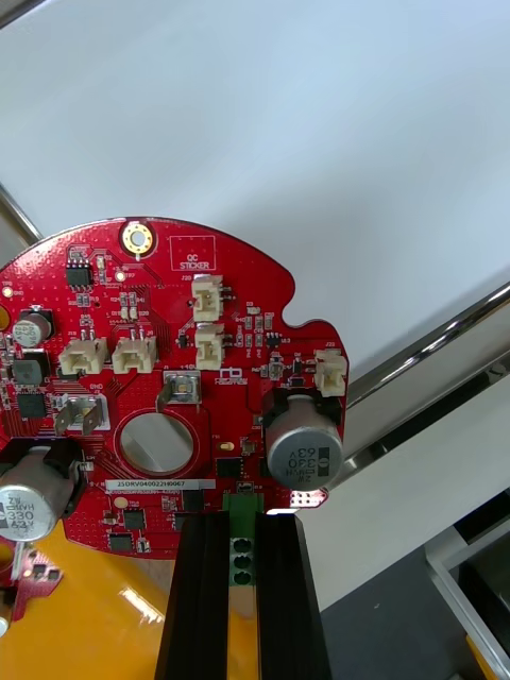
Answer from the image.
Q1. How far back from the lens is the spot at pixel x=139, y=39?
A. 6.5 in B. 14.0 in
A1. A

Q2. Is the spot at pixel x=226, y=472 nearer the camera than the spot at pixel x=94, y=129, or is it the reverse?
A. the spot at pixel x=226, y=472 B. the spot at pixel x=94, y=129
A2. A

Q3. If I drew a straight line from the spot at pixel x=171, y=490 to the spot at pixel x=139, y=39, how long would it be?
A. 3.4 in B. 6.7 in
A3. B

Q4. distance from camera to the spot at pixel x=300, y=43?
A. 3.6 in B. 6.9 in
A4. B

